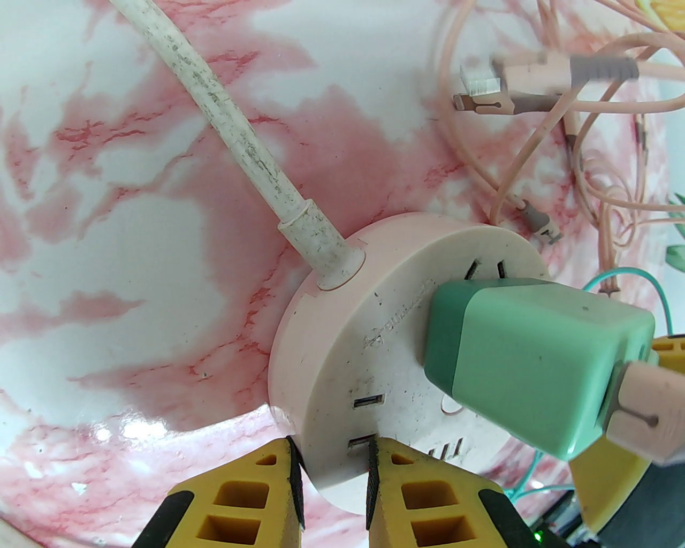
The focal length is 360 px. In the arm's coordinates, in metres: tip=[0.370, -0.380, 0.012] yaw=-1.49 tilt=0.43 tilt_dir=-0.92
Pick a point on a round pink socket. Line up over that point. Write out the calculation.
Round pink socket: pixel (374, 332)
Where the gripper would land: (313, 442)
Offset right in the image ≈ 0.011 m
Offset up in the image ≈ 0.035 m
Image right, in the arm's axes = (cos(yaw), sin(yaw)) = (cos(-1.49), sin(-1.49)) = (0.081, -0.997)
Image up, in the arm's axes = (-sin(yaw), cos(yaw)) = (0.997, 0.081)
Move = offset right * image right + offset up * image up = 0.011 * (0.081, -0.997) + 0.035 * (0.997, 0.081) = (0.036, -0.008) m
Target = tip + move = (0.370, -0.380) + (0.036, -0.008) = (0.406, -0.388) m
Distance to move = sqrt(0.036^2 + (-0.008)^2) = 0.037 m
Lined up before the move (within 0.02 m)? 0.037 >= 0.02, so no
